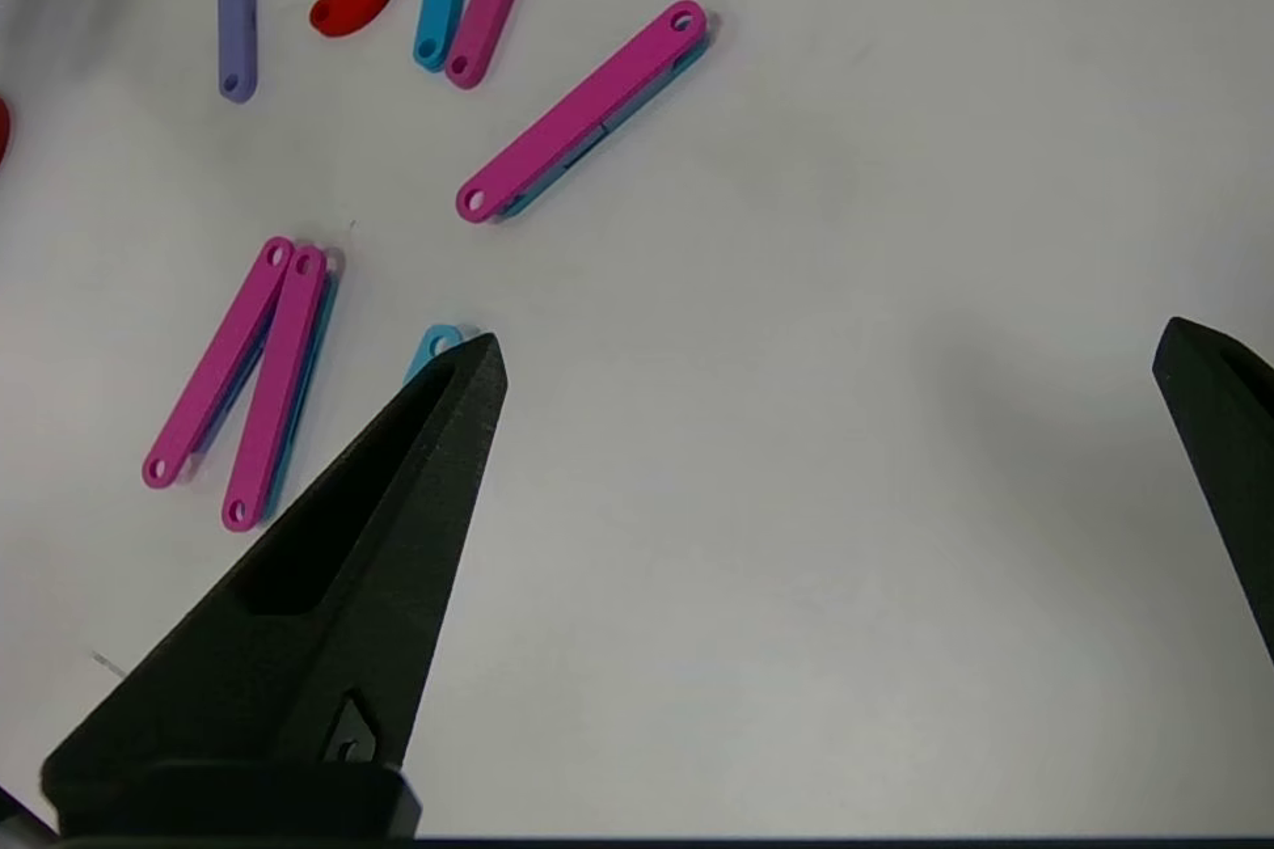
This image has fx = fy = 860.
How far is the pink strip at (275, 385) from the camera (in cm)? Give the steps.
True span ≈ 12.9 cm
Edge pixels: (237, 531), (313, 246)
Span in pixels = √((313 − 237)² + (531 − 246)²) = 295 px
Distance from the camera = focal length × true span / span in pixels = 860 × 12.9 / 295 = 37.6 cm
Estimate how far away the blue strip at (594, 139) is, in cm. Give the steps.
True span ≈ 11.4 cm
Edge pixels: (503, 217), (709, 41)
Span in pixels = √((709 − 503)² + (217 − 41)²) = 271 px
Distance from the camera = focal length × true span / span in pixels = 860 × 11.4 / 271 = 36.2 cm
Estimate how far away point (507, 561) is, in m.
0.331
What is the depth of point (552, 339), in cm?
34.6
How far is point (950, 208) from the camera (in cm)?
30.2
